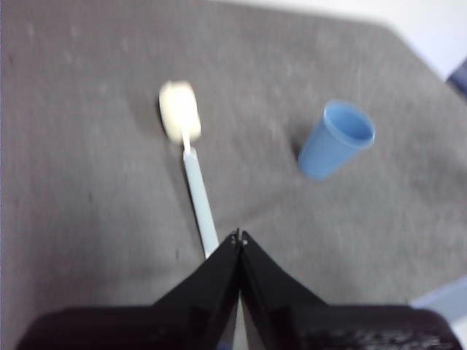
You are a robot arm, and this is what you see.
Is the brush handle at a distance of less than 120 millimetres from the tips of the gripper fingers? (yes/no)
no

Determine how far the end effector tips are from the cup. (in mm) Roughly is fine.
about 359 millimetres

